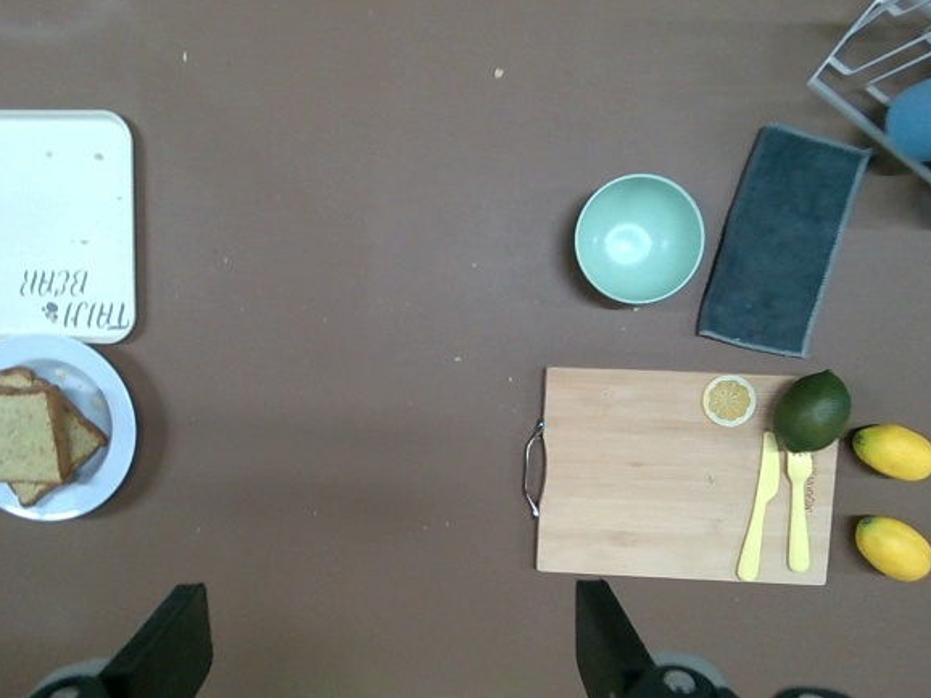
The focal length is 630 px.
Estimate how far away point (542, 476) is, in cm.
71.6
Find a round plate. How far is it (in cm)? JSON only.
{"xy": [65, 361], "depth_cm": 71.5}
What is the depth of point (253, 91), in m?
0.705
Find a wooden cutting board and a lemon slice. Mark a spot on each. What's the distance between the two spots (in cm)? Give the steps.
Wooden cutting board: pixel (648, 484), depth ≈ 70.4 cm
Lemon slice: pixel (730, 398), depth ≈ 69.0 cm
Difference across the image ≈ 13.1 cm
Depth difference = 70.4 - 69.0 = 1.4 cm
Distance = sqrt(difference across the image^2 + depth difference^2) = sqrt(13.1^2 + 1.4^2) = 13.2 cm
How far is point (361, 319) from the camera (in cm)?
71.9
